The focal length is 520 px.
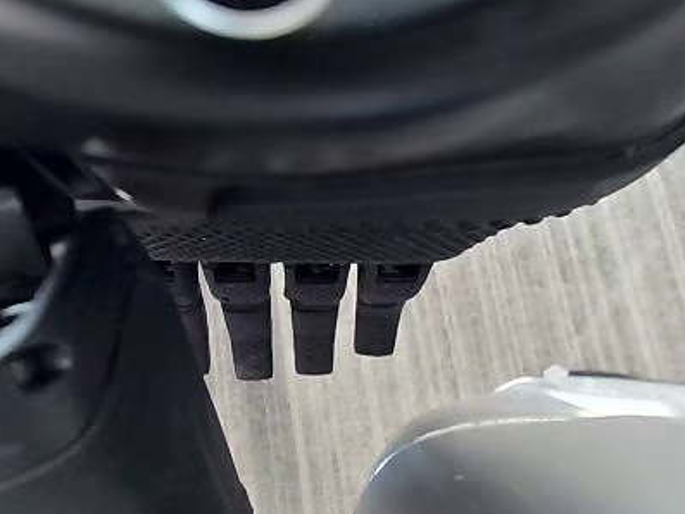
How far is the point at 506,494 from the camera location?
0.078m

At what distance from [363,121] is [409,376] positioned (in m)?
0.693

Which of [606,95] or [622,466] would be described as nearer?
[606,95]

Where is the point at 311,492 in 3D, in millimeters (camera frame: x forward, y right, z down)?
(740, -46, 351)

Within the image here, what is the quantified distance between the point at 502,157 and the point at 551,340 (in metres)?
0.643

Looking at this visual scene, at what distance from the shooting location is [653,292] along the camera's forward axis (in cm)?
62.0

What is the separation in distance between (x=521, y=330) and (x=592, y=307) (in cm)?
8.3

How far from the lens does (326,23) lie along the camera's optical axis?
5.0cm

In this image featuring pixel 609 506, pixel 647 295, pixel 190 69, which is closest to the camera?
pixel 190 69

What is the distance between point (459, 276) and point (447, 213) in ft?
2.177

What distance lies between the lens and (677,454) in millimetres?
106

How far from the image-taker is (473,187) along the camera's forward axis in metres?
0.069

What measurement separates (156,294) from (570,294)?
66.4 cm

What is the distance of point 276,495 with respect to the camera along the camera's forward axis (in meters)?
0.761

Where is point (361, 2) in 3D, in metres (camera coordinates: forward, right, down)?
(0.049, 0.002, -0.023)

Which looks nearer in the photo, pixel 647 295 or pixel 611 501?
pixel 611 501

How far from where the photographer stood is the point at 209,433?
72mm

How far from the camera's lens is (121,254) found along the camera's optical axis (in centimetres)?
6.2

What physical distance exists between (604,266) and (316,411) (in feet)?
1.415

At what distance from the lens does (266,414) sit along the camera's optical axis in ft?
2.636

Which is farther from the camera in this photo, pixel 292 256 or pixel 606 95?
pixel 292 256

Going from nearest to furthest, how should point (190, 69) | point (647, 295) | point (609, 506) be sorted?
point (190, 69) → point (609, 506) → point (647, 295)

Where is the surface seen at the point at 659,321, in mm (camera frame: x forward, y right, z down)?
(610, 354, 75)
